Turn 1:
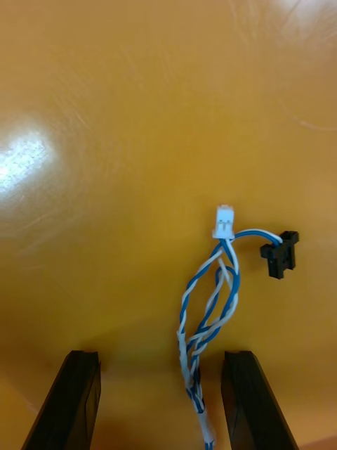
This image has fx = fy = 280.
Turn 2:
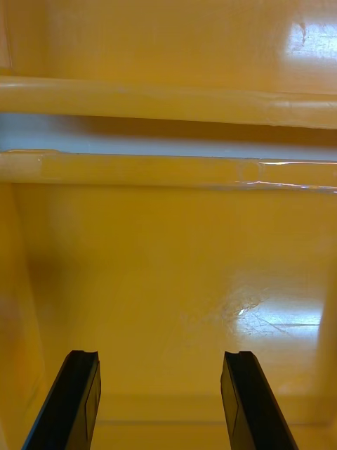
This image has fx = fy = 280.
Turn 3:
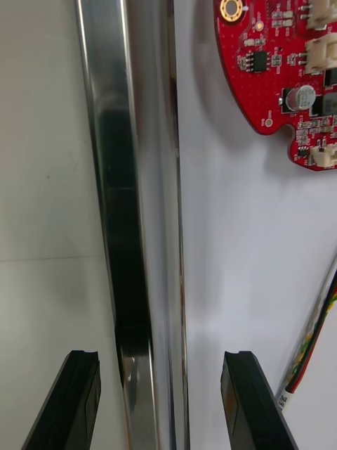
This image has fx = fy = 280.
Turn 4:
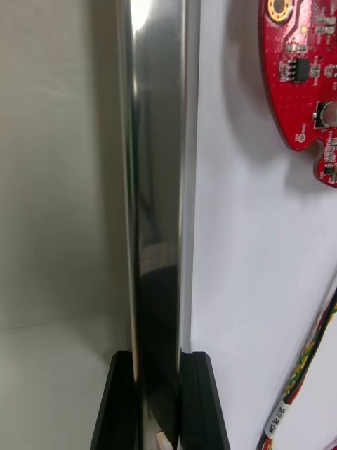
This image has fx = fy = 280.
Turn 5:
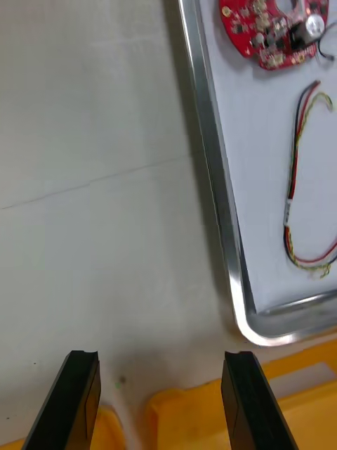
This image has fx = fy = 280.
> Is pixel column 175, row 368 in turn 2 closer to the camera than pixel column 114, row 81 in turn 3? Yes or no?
No
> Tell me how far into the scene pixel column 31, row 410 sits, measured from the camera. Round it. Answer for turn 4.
11 cm
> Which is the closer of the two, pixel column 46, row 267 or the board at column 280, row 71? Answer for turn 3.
The board at column 280, row 71
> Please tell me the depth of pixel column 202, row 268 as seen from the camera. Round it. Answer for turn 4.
12 cm
